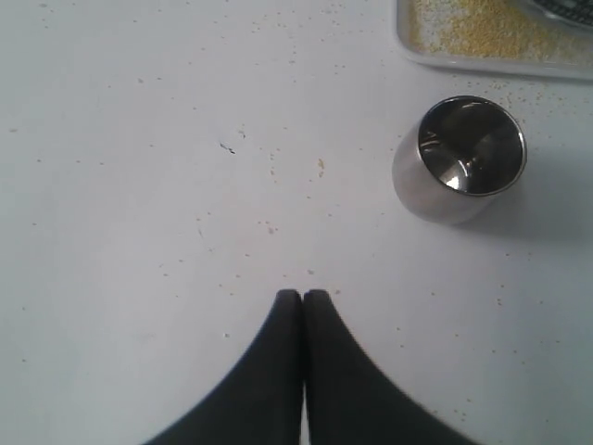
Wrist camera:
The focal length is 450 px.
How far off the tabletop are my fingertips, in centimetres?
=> Approximately 19.7cm
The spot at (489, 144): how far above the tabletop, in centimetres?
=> Approximately 5.0cm
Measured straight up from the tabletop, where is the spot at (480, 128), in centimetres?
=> Approximately 5.5cm
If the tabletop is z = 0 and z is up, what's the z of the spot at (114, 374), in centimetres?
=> Approximately 0.0cm
